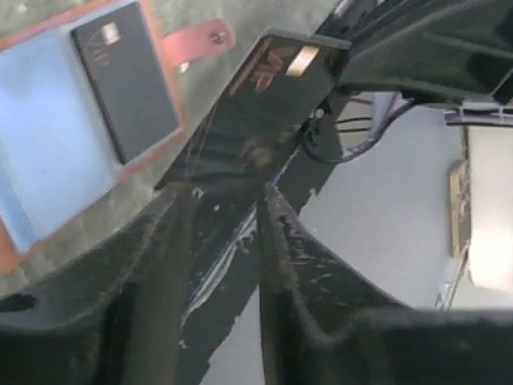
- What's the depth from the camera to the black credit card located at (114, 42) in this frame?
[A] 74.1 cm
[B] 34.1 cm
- [B]
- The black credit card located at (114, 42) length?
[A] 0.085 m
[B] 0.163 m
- [A]
